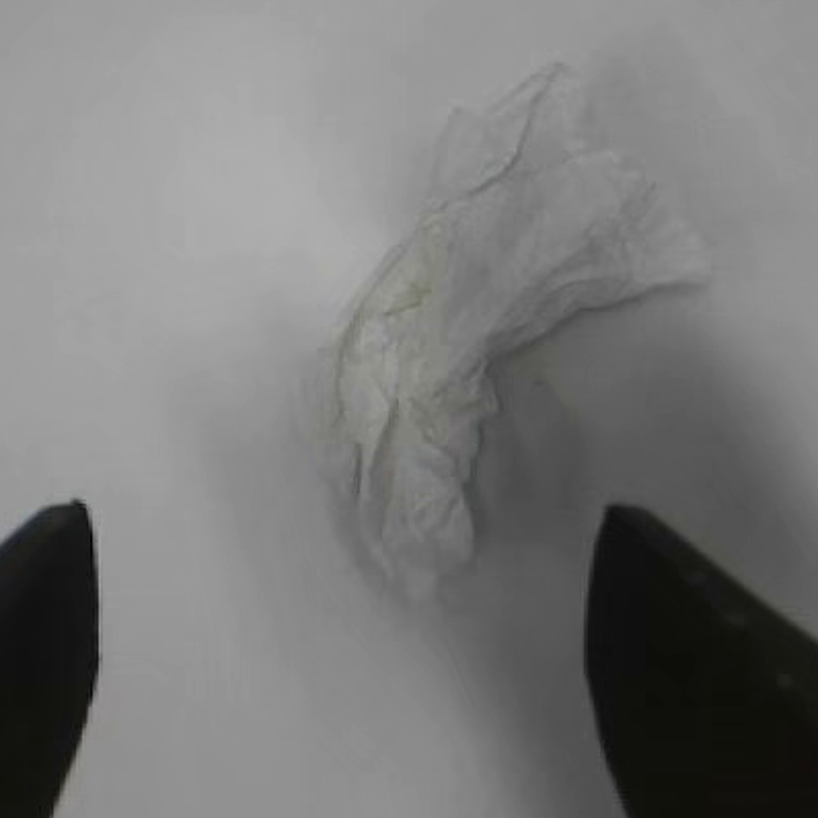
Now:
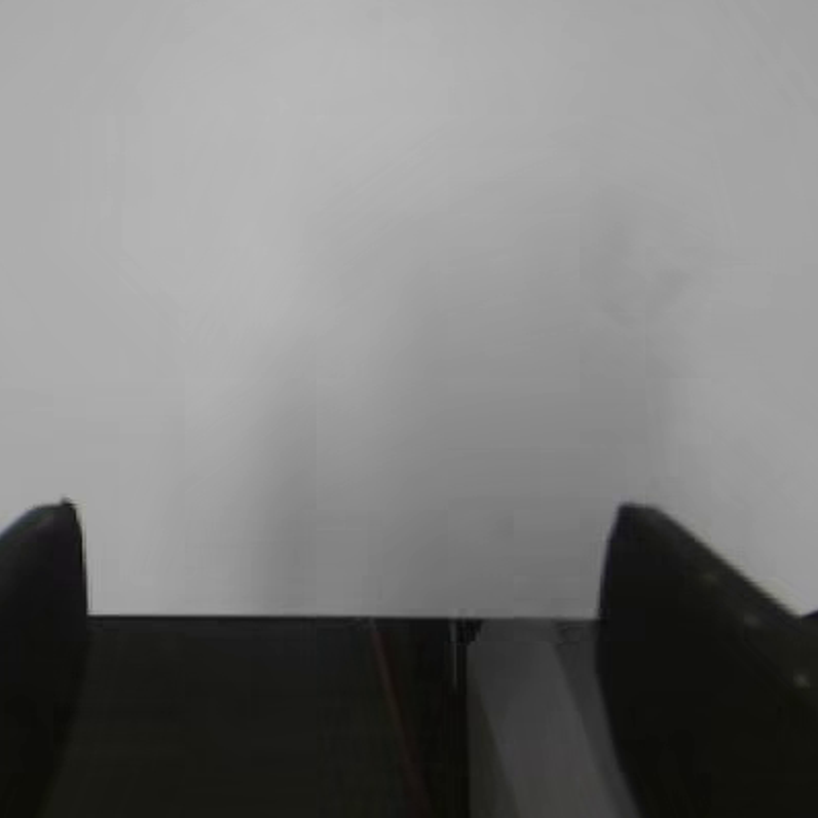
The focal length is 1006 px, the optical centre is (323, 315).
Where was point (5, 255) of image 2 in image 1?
out of view
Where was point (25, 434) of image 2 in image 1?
out of view
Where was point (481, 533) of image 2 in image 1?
out of view
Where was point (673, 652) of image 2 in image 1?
on the gripper
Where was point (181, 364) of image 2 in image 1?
out of view
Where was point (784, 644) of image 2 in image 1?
on the gripper
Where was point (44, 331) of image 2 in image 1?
out of view
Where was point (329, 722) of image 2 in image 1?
out of view
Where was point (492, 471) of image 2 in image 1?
out of view
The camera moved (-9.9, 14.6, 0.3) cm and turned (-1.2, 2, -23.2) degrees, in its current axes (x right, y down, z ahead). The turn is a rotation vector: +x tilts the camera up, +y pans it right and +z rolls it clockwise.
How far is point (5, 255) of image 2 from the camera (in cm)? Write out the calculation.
In image 1: out of view, so can't triangulate
Estimated depth: about 27.9 cm
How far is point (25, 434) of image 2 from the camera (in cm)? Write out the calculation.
In image 1: out of view, so can't triangulate
Estimated depth: about 28.0 cm
